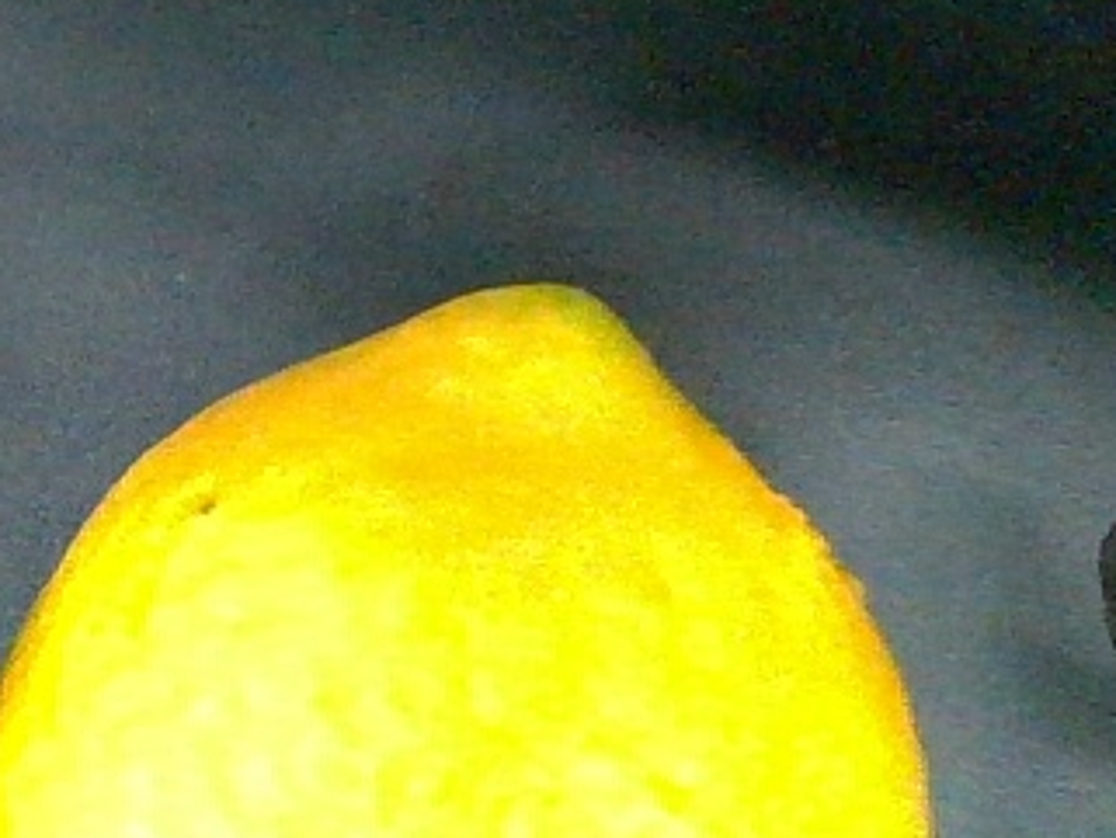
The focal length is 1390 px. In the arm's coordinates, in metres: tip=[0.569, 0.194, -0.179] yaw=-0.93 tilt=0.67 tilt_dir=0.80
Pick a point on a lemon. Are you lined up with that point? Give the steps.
Lemon: pixel (443, 714)
Spot straight below the gripper: (526, 552)
Error right in the picture ~ -0.003 m
Error up in the picture ~ -0.005 m
Picture right, in the arm's axes = (cos(yaw), sin(yaw)) = (cos(-0.93), sin(-0.93)) = (0.598, -0.802)
Picture up, in the arm's axes = (-sin(yaw), cos(yaw)) = (0.802, 0.598)
Move = error right * picture right + error up * picture up = -0.003 * (0.598, -0.802) + (-0.005) * (0.802, 0.598) = (-0.006, -0.001) m
New position = tip + move = (0.569, 0.194) + (-0.006, -0.001) = (0.563, 0.193) m
Distance to move = sqrt((-0.006)**2 + (-0.001)**2) = 0.006 m
Lined up (within 0.02 m)? 0.006 < 0.02, so yes
